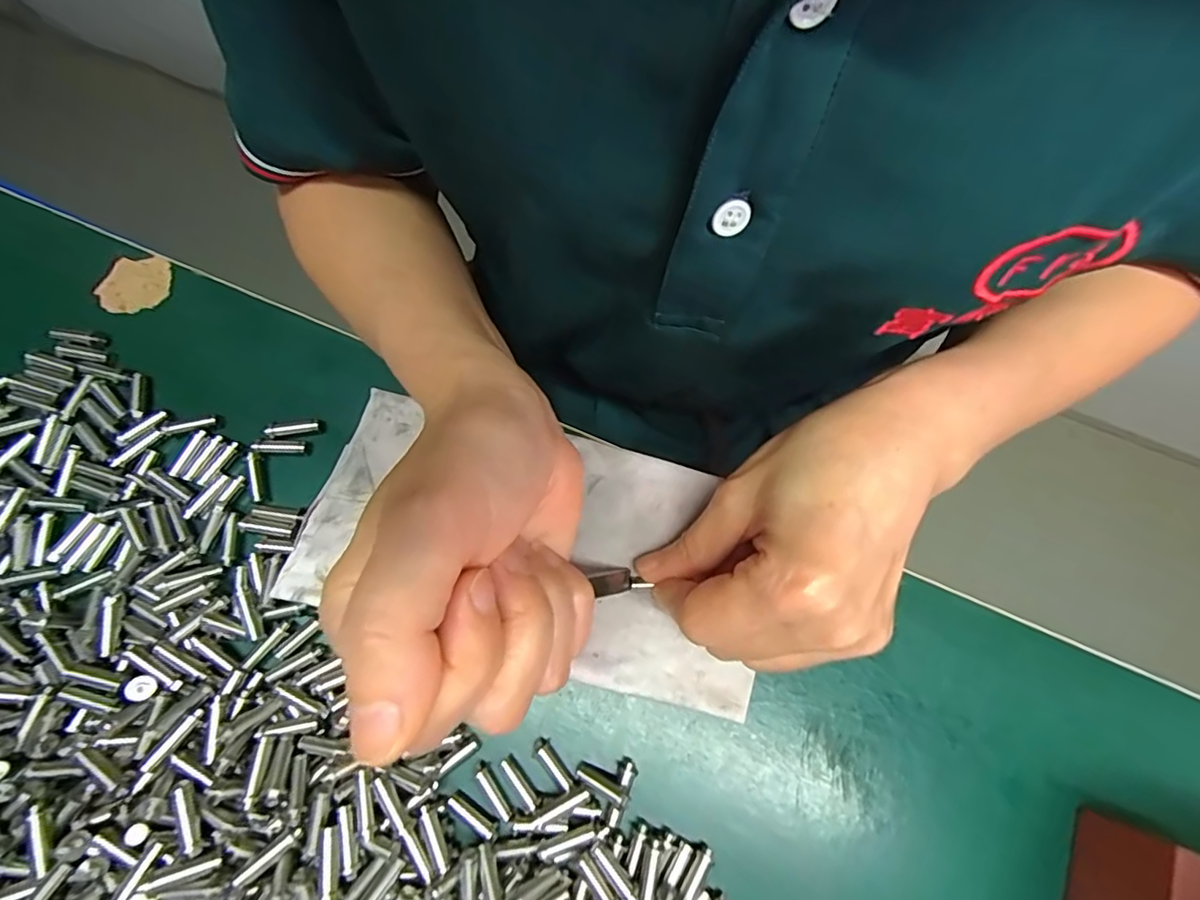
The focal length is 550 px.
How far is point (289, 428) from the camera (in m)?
0.225
